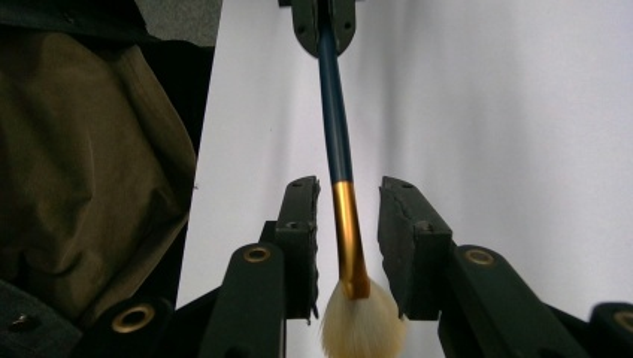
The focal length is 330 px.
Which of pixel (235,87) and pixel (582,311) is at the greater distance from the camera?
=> pixel (235,87)
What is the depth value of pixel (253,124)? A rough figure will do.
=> 21 cm
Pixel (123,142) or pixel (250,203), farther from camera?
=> pixel (123,142)
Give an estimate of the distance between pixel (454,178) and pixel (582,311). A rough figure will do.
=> 9 cm
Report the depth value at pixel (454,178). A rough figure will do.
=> 19 cm
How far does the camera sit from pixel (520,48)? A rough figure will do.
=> 21 cm
